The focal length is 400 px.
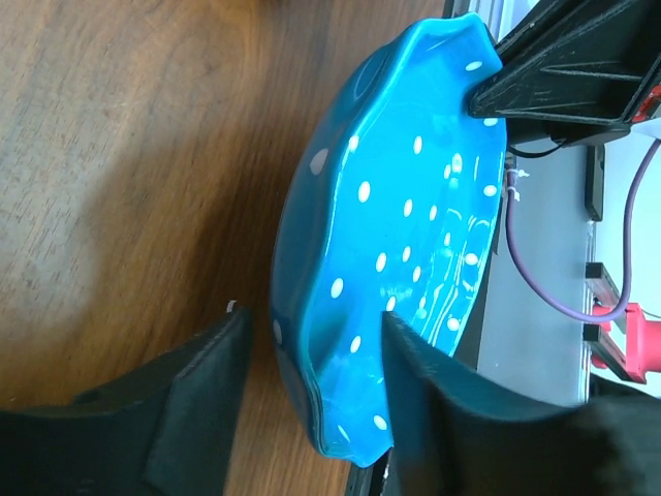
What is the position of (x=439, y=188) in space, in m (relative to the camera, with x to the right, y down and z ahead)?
(0.053, -0.032, 0.208)

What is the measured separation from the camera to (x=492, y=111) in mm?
203

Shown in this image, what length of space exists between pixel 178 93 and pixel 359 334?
132 mm

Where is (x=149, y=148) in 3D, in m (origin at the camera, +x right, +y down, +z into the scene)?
(-0.079, -0.043, 0.167)

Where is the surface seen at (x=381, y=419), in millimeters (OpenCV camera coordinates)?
(21, 77, 185)

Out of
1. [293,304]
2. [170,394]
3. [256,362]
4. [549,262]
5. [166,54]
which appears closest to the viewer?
[170,394]

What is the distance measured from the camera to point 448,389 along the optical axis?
0.078 metres

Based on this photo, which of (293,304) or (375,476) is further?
(375,476)

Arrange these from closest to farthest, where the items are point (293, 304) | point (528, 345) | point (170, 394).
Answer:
point (170, 394), point (293, 304), point (528, 345)

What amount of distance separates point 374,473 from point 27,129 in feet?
0.884

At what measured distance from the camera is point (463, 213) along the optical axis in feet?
0.744

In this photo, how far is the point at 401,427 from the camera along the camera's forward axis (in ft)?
0.351

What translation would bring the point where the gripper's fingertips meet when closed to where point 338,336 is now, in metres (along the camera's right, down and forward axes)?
(0.009, 0.009, 0.010)

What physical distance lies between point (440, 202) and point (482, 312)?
0.707 feet

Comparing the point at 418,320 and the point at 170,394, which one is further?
the point at 418,320

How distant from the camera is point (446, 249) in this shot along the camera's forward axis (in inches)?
8.77

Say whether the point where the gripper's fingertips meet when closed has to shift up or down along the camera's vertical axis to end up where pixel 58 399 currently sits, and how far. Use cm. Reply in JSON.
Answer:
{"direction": "down", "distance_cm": 2.8}

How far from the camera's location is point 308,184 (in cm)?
11.5

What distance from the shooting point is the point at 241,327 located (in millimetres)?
132

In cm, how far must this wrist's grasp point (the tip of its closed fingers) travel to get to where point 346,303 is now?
1.6

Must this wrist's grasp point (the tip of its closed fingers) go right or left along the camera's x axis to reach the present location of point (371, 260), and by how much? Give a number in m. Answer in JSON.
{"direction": "right", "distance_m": 0.022}

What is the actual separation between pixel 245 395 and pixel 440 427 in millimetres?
148

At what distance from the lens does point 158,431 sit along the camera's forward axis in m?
0.070

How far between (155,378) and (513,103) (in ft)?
0.660

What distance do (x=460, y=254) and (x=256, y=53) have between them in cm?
15.6

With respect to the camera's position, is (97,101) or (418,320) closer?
(97,101)

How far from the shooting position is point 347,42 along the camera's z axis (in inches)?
10.45
